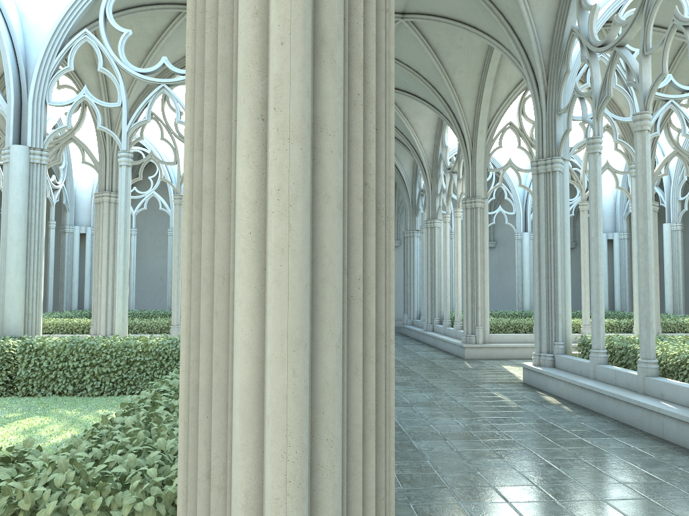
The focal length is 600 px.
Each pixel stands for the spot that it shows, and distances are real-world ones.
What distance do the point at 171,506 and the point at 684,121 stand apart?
1174 centimetres

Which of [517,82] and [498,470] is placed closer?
[498,470]

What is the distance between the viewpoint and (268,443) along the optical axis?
1.67 m

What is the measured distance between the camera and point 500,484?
5.18m

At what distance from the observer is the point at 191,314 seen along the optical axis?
6.28ft

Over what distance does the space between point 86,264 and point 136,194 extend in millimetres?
5658

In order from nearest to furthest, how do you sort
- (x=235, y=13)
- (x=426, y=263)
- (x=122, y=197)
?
(x=235, y=13) → (x=122, y=197) → (x=426, y=263)

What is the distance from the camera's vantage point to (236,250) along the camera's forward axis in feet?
5.92

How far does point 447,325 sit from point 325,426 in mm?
16740

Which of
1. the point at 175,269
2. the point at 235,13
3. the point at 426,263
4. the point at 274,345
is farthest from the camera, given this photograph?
the point at 426,263

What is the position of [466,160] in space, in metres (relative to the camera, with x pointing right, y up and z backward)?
(3.17, 2.54, -15.51)

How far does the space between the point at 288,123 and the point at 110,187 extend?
14119 mm

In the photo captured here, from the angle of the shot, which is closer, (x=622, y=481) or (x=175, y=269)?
(x=622, y=481)

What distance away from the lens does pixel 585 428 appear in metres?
7.34

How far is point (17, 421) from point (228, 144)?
682 centimetres

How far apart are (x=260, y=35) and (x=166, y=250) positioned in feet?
87.2

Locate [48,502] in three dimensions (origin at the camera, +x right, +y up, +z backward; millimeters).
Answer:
(-1185, -980, -2392)

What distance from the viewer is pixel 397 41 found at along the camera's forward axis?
573 inches

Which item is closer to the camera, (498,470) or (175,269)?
(498,470)

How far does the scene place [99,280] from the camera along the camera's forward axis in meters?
14.4

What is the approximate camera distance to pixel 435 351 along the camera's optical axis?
54.5 feet

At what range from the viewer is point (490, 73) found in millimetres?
14420

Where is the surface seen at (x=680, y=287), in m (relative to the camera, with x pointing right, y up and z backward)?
(11.45, -1.00, -20.32)
